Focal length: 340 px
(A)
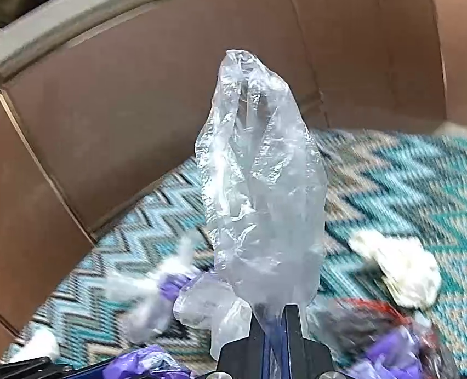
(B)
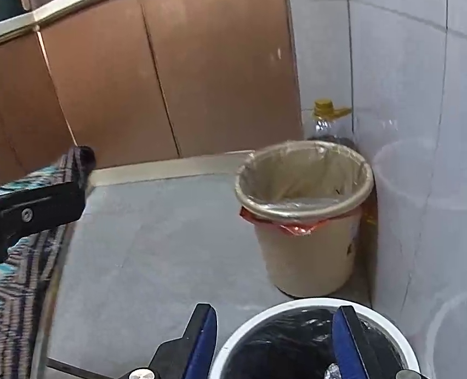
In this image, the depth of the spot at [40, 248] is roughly 0.288 m.
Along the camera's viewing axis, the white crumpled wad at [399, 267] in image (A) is 0.209 m out.
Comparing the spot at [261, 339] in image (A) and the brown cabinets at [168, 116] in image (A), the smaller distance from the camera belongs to the spot at [261, 339] in image (A).
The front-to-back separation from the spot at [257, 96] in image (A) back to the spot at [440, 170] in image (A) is 0.179 m.
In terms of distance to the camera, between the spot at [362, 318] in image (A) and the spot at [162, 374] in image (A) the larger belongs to the spot at [362, 318] in image (A).
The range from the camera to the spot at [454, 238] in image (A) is 0.229 m.
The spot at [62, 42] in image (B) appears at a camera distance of 1.043 m.
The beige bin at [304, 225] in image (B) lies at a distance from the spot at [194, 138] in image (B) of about 0.741 m.
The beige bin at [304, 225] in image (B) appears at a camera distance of 0.557 m.
